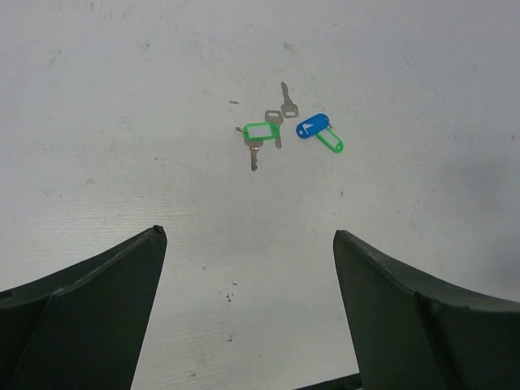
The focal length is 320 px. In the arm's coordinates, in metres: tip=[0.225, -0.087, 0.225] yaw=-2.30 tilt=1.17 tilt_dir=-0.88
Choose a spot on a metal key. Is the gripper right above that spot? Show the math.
Metal key: pixel (289, 109)
Going straight down, the gripper lands at: (188, 261)
Error right in the picture ≈ 0.119 m
Error up in the picture ≈ 0.207 m
Picture right, in the arm's axes = (cos(yaw), sin(yaw)) = (cos(-2.30), sin(-2.30)) = (-0.666, -0.746)
Picture up, in the arm's axes = (-sin(yaw), cos(yaw)) = (0.746, -0.666)
Move = error right × picture right + error up × picture up = 0.119 × (-0.666, -0.746) + 0.207 × (0.746, -0.666) = (0.075, -0.227) m
New position = tip + move = (0.225, -0.087) + (0.075, -0.227) = (0.300, -0.314) m
Length of the move = √(0.075² + (-0.227)²) = 0.239 m
Lined up (within 0.02 m)? 0.239 ≥ 0.02, so no
